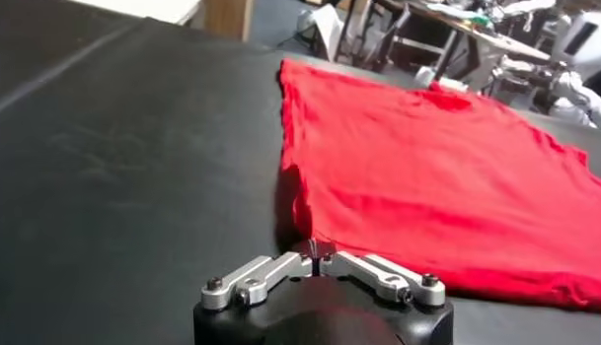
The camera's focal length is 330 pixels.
When you look at this photo, can you tell me which of the two, point (597, 76) or point (413, 74), is positioned farther away from the camera that took it? Answer: Point (413, 74).
Give me the depth of point (447, 80). I need it in centimetres. Roughly is fine. Write numbers in words. Answer: Two hundred eighty-four centimetres.
Let me know the depth of point (313, 233). I need it in centimetres. Roughly is fine. Write numbers in words. Answer: Twenty-six centimetres.
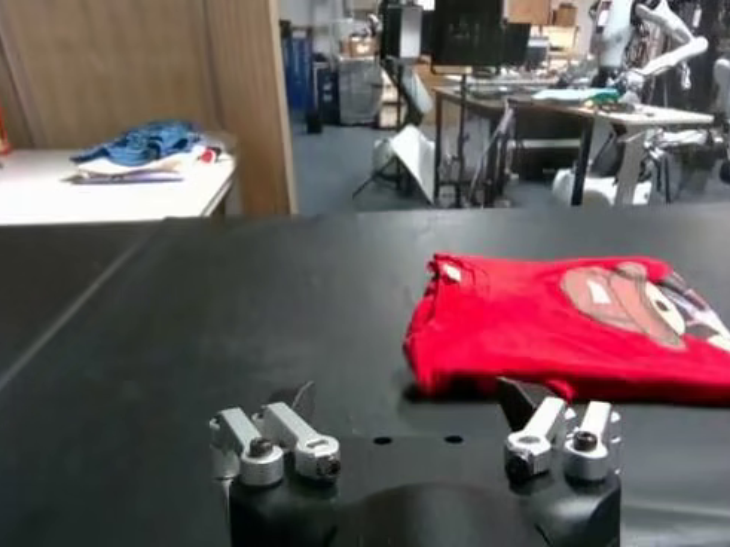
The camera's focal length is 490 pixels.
When you look at this photo, can you tell me which of the two, point (402, 296) or point (211, 37), is positioned farther away from the camera that took it? Answer: Point (211, 37).
Give me the depth of point (647, 37). I need it in centimetres. Roughly is fine. Write numbers in words. Answer: Two hundred fifty-eight centimetres.
Let me know the depth of point (21, 28). I need it in centimetres. Roughly is fine. Write numbers in words. Answer: One hundred twenty-three centimetres.
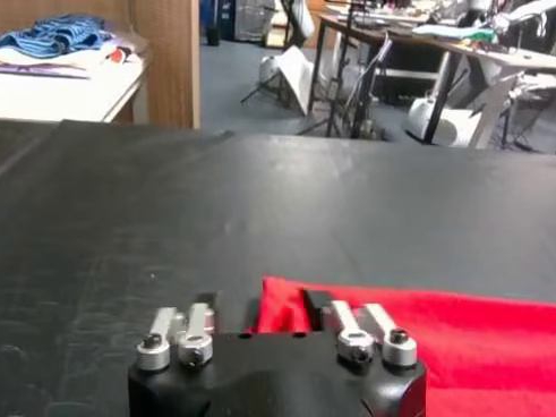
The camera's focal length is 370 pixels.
When you look at this photo, can you tell me which of the two, point (271, 282) or point (481, 264), is positioned farther away from the camera that took it? Answer: Point (481, 264).
Give me the depth of point (100, 48). I need it in centimetres. Roughly is fine. Write numbers in words. Answer: Seventy-one centimetres.
Let me know the depth of point (308, 241). I need it in centimetres. Roughly is fine. Write numbers in words. Answer: Thirty-three centimetres.
